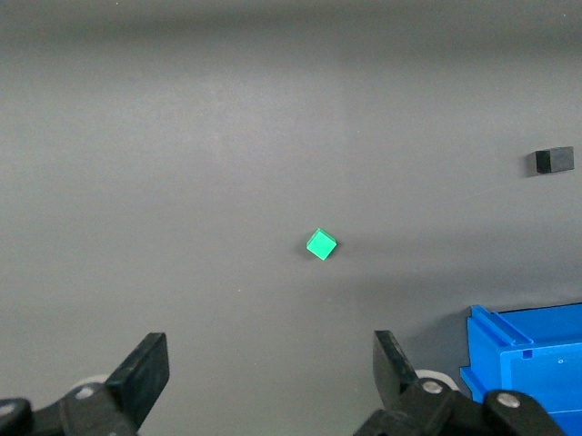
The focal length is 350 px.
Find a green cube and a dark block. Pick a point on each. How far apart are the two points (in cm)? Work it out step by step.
Green cube: pixel (322, 242), depth: about 57.9 cm
Dark block: pixel (555, 159), depth: about 54.6 cm
Gap in the image plane: about 38.5 cm
Depth gap = 57.9 - 54.6 = 3.3 cm
Total distance = sqrt(gap in the image plane^2 + depth gap^2) = sqrt(38.5^2 + 3.3^2) = 38.6 cm
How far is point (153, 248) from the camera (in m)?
0.625
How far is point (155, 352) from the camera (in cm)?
13.8
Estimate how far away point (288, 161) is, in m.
0.588
